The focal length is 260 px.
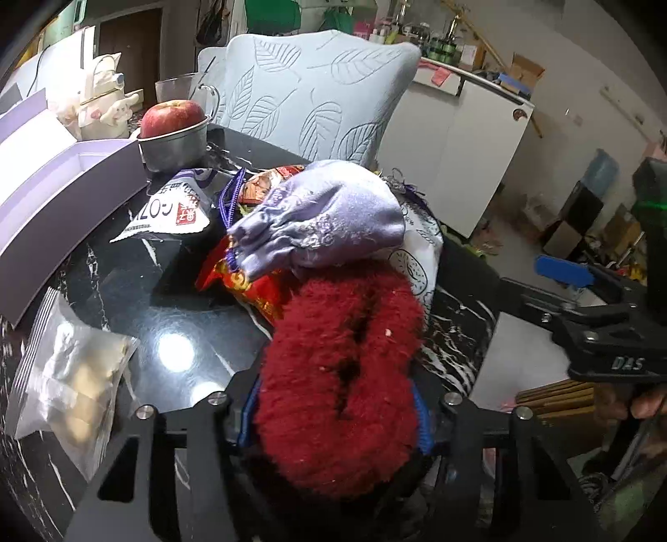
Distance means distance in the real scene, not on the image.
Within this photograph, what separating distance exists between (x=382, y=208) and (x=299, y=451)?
0.095 meters

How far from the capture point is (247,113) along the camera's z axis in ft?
1.418

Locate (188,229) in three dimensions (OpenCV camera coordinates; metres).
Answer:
(-0.078, -0.029, 0.121)

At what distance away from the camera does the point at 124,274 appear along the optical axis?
14.4cm

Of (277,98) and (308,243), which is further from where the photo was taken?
(277,98)

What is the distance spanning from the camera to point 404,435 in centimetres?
7.1

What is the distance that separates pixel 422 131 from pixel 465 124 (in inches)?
10.15

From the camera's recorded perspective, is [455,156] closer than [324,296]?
No

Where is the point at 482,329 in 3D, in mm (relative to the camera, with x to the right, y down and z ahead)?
(110, 35, 163)

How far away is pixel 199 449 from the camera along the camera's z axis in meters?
0.052

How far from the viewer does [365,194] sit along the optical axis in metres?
0.100

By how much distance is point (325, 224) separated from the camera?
0.305 ft

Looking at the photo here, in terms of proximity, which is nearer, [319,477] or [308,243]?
[319,477]

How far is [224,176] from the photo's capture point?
18.7 centimetres

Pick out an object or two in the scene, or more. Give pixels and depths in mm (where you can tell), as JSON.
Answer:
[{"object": "white patterned bag", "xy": [420, 258], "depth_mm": 135}, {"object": "clear zip bag", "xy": [71, 375]}, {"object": "lilac drawstring pouch", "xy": [321, 226], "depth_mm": 93}, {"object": "red snack packet", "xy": [250, 288]}, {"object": "purple box", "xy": [62, 183]}, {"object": "metal bowl", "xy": [175, 150], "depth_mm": 210}]

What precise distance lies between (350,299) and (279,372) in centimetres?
3.9

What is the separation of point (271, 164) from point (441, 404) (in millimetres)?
287

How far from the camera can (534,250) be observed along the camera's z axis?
5.598ft
